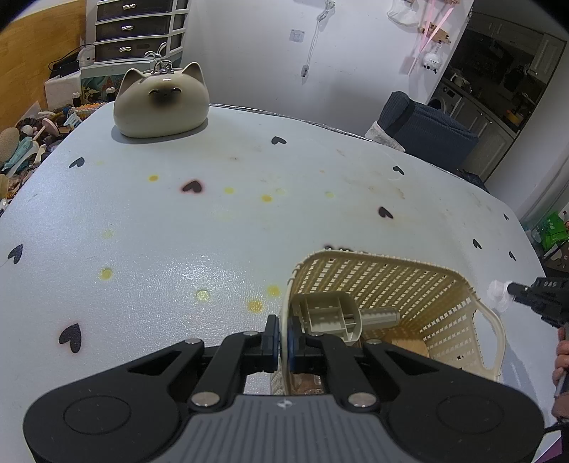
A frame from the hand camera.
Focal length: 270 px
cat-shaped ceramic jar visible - 1
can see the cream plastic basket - 1
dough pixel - no dough visible
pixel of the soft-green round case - not in the image
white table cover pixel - (213,213)
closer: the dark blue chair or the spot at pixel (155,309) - the spot at pixel (155,309)
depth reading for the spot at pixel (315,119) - 111.0cm
